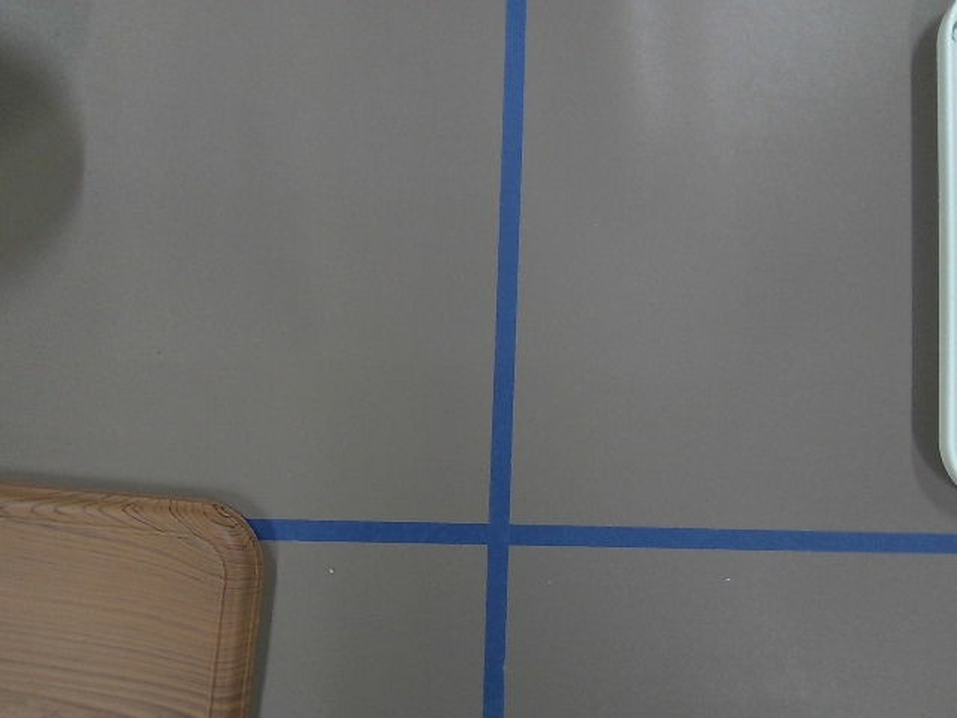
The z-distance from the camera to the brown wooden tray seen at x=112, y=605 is 30.7 cm.
